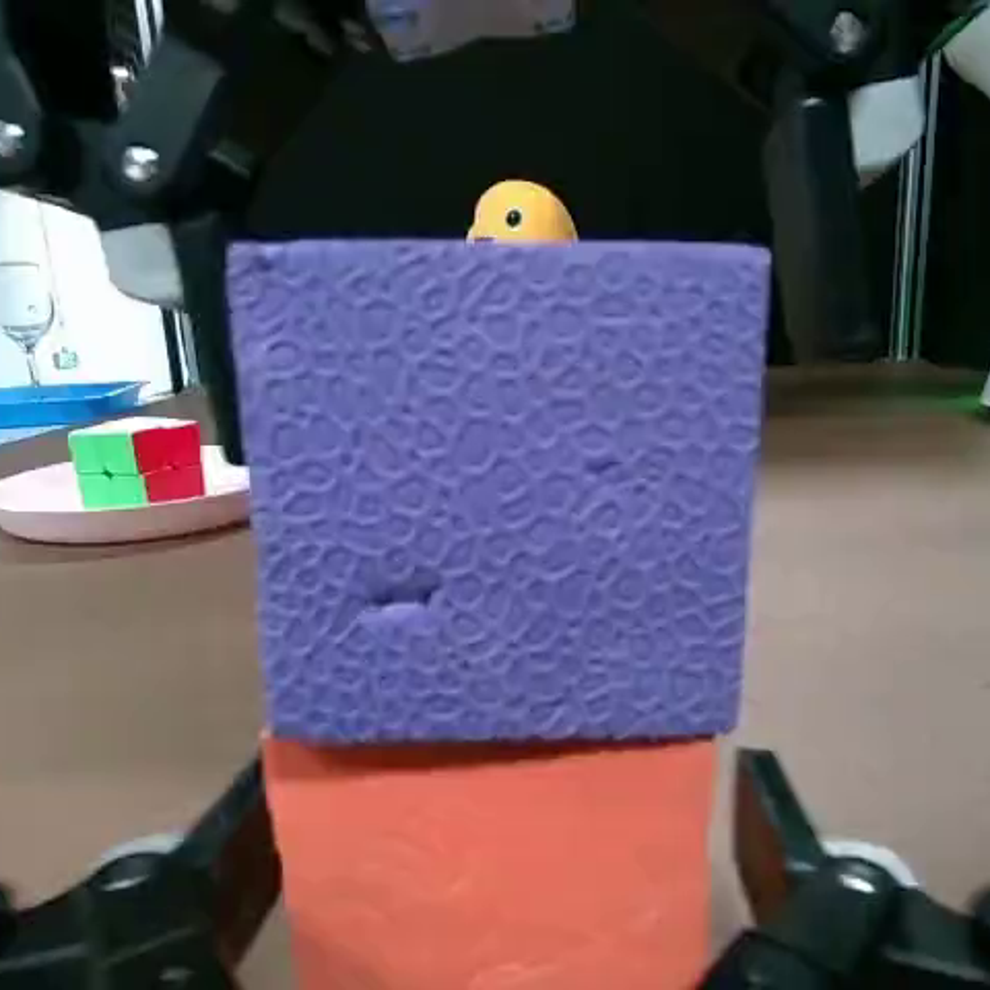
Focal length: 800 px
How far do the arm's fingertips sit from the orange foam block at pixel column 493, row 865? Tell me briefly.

My estimate: 0.048 m.

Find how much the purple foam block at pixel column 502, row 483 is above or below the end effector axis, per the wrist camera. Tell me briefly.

Moving 0.061 m up aligns it.

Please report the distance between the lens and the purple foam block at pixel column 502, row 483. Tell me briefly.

0.096 m, roughly.

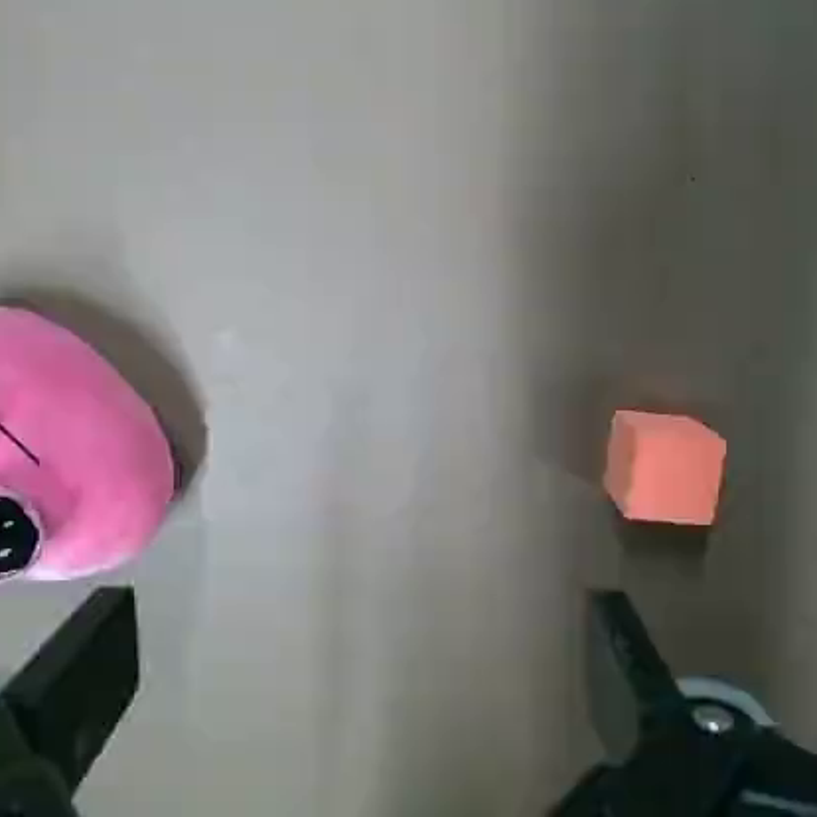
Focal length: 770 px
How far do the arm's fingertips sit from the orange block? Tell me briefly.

My estimate: 0.394 m.

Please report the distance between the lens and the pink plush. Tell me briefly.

0.432 m, roughly.

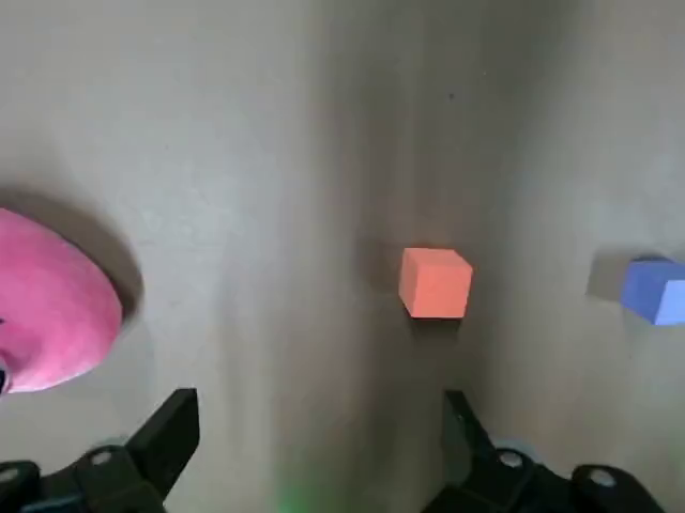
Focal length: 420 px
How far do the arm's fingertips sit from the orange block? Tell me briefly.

My estimate: 0.303 m.

